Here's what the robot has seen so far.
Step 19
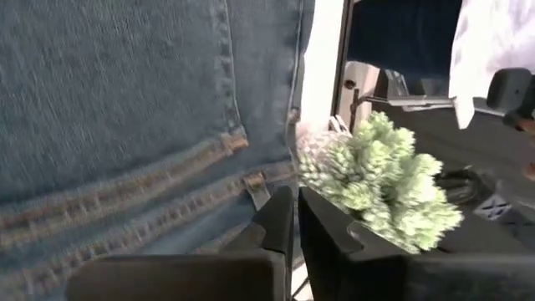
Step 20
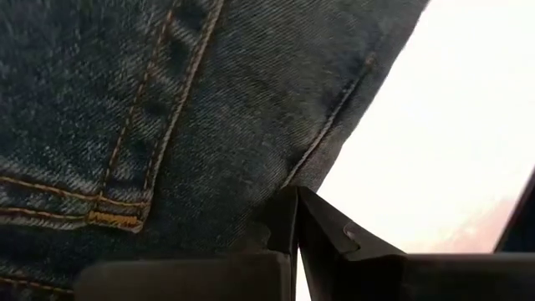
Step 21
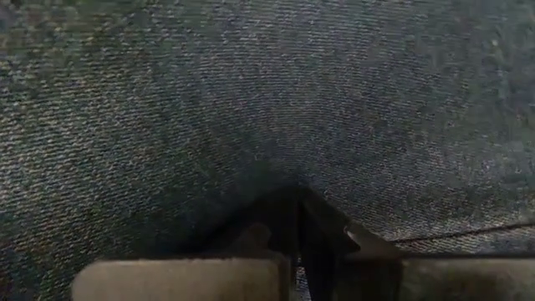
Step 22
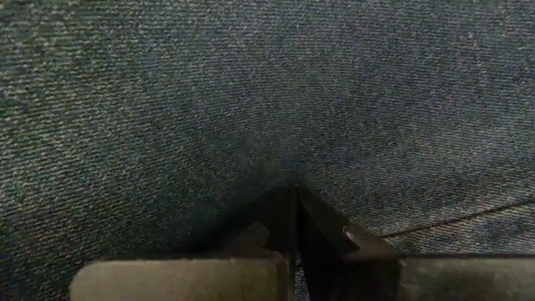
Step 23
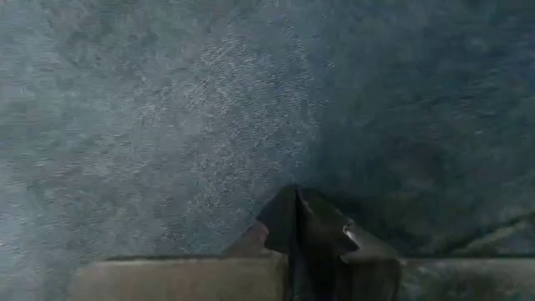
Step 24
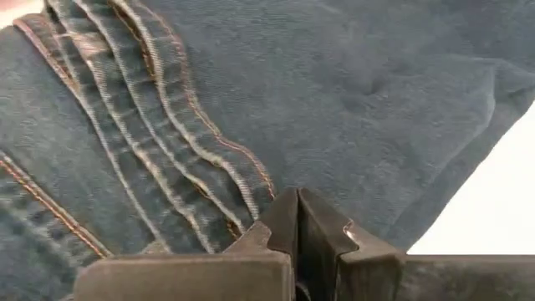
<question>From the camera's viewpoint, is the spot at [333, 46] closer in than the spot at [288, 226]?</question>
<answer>no</answer>
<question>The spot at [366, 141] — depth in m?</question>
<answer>0.14</answer>
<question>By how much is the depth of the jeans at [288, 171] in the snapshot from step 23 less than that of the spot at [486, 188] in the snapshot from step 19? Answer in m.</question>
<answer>0.33</answer>
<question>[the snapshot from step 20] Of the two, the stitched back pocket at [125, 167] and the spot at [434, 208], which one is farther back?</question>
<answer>spot at [434, 208]</answer>
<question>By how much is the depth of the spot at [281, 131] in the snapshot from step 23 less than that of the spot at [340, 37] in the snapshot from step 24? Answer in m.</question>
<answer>0.06</answer>
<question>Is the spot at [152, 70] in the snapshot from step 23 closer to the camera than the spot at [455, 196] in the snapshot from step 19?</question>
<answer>yes</answer>
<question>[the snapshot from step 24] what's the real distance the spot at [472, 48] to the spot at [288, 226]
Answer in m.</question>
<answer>0.19</answer>
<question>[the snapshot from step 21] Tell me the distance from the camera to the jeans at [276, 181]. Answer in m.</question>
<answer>0.10</answer>
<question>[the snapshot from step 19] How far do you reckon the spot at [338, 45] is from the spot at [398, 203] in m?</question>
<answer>0.19</answer>
